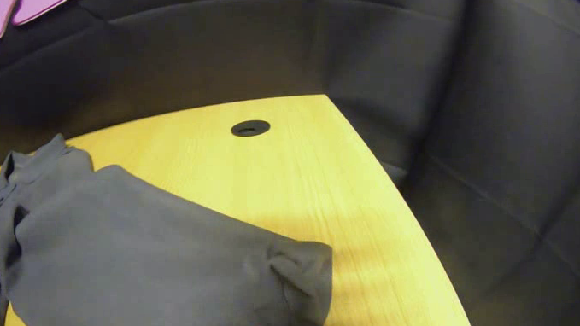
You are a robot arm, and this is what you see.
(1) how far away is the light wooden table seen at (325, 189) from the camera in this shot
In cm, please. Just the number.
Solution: 23.4
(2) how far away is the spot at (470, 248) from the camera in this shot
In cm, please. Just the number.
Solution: 33.2
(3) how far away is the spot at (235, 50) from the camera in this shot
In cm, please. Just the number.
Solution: 39.9
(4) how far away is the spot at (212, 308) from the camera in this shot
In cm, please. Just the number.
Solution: 13.5
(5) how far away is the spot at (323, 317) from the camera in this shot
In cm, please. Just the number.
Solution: 12.9
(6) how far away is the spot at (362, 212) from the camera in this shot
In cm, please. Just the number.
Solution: 20.6
